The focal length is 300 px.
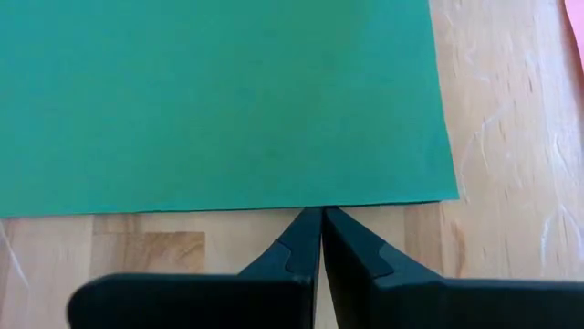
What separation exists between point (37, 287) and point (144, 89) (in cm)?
8.0

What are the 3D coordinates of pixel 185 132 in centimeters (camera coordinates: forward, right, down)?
(10.9, -4.0, -1.3)

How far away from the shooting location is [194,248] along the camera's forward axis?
106 millimetres

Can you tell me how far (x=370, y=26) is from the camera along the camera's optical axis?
0.372 ft

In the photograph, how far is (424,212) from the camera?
10.7cm

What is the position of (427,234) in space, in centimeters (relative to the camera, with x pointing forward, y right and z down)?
(10.6, 4.8, 2.4)

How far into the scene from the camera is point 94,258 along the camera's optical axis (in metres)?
0.105

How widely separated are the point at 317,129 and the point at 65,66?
10.0 cm

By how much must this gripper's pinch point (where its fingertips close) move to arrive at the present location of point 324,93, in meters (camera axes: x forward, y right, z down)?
(0.001, 0.001, -0.047)

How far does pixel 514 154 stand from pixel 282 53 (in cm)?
9.5

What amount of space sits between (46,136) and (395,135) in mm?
129

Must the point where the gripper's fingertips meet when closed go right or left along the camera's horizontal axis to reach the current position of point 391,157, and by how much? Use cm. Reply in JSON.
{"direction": "right", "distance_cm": 2.5}

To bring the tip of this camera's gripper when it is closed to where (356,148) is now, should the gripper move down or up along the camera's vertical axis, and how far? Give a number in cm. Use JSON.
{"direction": "up", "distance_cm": 2.6}

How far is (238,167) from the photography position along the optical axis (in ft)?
0.353

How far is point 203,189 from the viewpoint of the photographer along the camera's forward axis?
0.107 m

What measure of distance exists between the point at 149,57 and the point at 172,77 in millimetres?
13

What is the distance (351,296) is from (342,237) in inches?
0.57

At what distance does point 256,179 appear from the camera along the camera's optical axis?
0.107m

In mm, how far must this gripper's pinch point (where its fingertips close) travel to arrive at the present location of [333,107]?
42

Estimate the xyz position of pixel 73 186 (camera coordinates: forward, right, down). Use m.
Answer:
(0.106, -0.081, 0.007)

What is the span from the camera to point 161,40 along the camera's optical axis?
11.3cm

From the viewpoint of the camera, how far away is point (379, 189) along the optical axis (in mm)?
106
